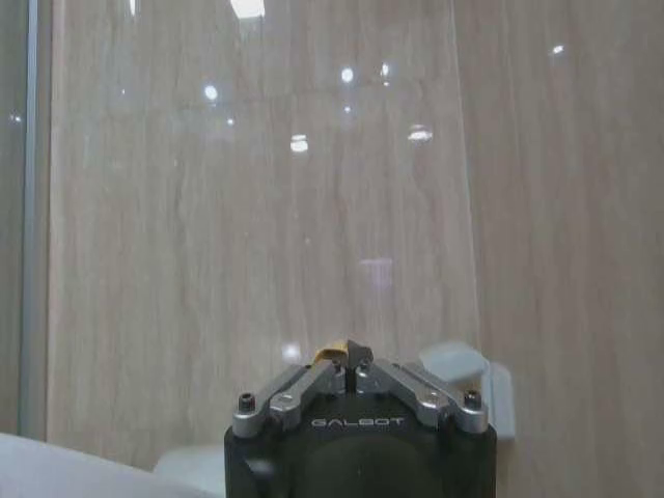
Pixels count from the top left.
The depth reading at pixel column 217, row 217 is 82.8 cm.
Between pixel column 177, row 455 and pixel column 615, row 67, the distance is 83.8 cm.
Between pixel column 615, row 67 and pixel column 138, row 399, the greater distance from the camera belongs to pixel column 138, row 399.
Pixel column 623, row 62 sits 33.3 cm from the camera.
